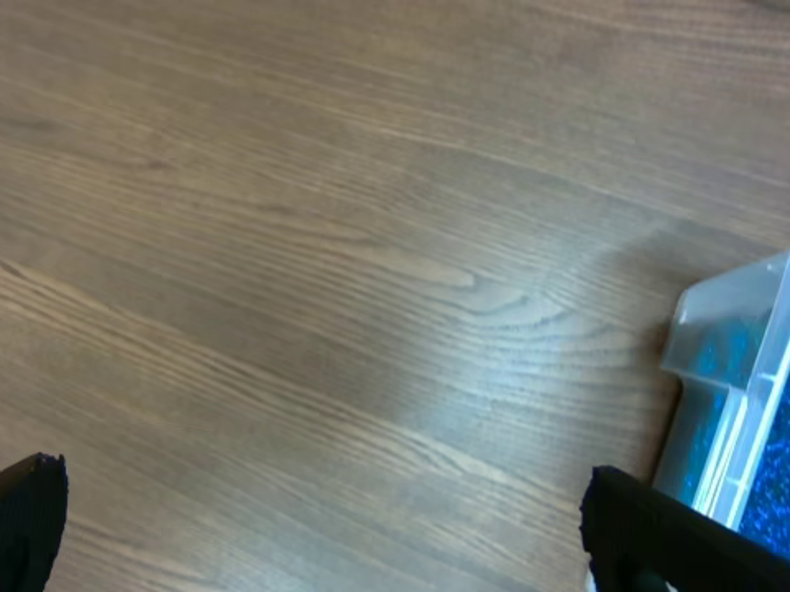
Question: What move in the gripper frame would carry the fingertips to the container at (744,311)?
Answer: 23.0cm right; 6.1cm down; 18.5cm forward

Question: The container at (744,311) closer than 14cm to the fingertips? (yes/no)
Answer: no

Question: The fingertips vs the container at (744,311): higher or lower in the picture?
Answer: lower

